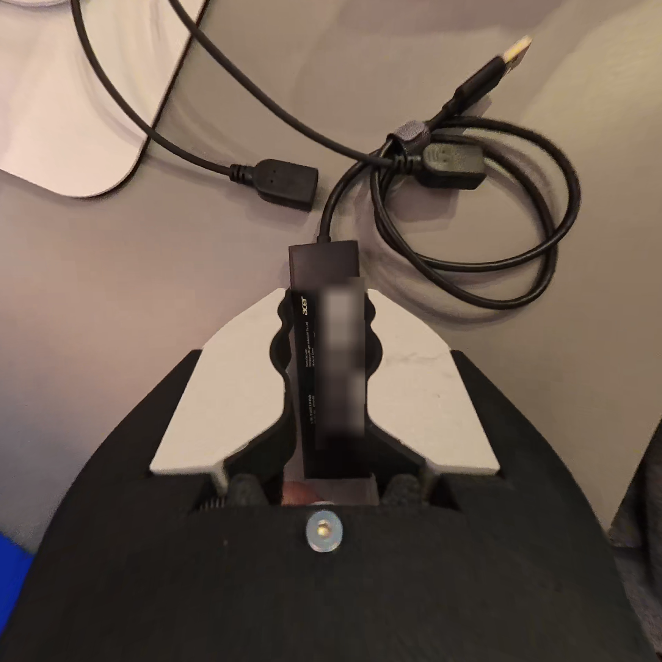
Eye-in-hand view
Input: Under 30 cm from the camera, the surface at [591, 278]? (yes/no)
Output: yes
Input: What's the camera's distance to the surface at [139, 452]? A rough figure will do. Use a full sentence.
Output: Looking through the camera, the surface at [139, 452] is about 6 cm away.
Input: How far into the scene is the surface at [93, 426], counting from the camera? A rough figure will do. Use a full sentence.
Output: Relative to the camera, the surface at [93, 426] sits at a depth of 15 cm.
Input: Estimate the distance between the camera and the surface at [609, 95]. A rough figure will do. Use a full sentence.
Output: The camera is separated from the surface at [609, 95] by 15 cm.
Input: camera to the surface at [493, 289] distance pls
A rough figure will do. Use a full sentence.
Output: From the viewpoint of this photo, the surface at [493, 289] is 15 cm away.
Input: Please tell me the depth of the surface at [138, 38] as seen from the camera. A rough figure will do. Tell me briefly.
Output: The surface at [138, 38] is at a depth of 14 cm.
